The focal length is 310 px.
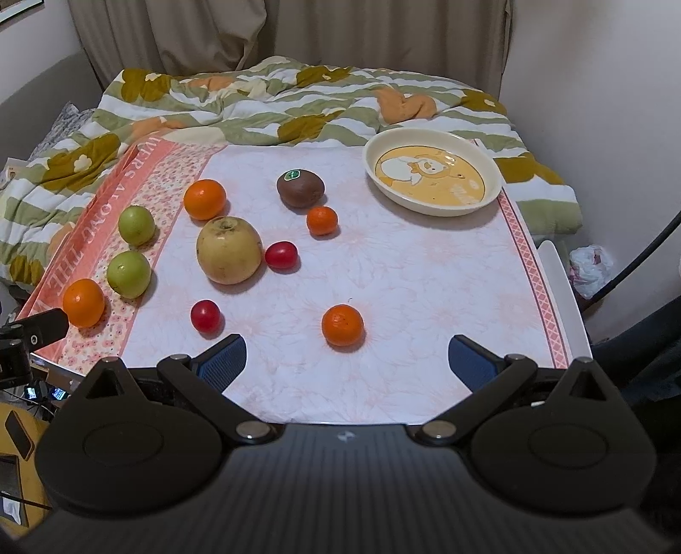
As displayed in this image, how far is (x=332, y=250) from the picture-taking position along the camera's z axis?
14.01 inches

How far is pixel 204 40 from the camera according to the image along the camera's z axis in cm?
109.2

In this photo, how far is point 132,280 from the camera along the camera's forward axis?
28.9 cm

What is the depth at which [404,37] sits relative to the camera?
1.192 meters

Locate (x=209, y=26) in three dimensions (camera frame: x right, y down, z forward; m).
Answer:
(-0.613, -1.068, 1.045)

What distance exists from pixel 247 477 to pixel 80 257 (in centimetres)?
47.6

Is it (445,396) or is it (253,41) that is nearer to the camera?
(445,396)

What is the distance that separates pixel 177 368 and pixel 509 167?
2.404 feet

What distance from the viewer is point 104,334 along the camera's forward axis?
0.920ft

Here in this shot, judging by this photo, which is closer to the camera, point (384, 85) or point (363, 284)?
point (363, 284)

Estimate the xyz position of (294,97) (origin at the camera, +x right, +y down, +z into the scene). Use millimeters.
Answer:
(-175, -578, 1002)

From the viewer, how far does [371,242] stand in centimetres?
36.3

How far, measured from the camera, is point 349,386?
0.856 ft

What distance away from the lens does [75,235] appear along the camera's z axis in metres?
0.338

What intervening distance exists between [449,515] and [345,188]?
41.2cm

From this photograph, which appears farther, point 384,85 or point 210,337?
point 384,85

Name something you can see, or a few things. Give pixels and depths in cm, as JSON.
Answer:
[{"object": "cloth-covered table", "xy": [425, 276], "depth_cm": 33.5}, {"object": "red tomato", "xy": [281, 255], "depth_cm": 32.6}, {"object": "empty cream bowl", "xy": [431, 171], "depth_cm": 44.4}, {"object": "large yellow pear", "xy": [228, 249], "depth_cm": 29.2}, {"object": "kiwi", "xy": [300, 188], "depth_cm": 37.3}]

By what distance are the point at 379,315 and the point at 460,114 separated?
90.9cm
